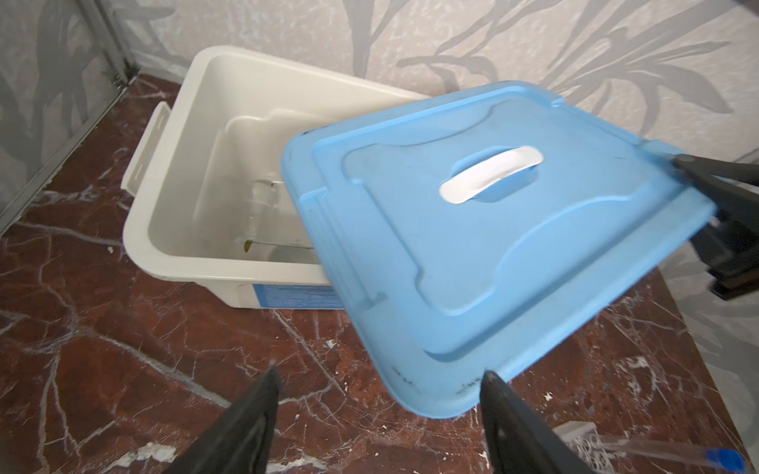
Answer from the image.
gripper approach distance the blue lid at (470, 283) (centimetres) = 6.7
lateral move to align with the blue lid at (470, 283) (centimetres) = 5.7 right
